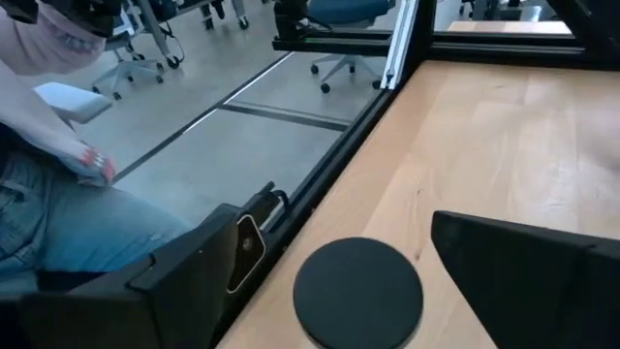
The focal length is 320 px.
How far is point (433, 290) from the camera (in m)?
0.209
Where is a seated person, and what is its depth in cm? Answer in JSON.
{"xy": [48, 194], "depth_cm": 65.2}
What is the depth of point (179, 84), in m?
2.614
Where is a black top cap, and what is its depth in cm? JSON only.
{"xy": [358, 290], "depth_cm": 11.1}
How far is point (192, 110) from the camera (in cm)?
223.1
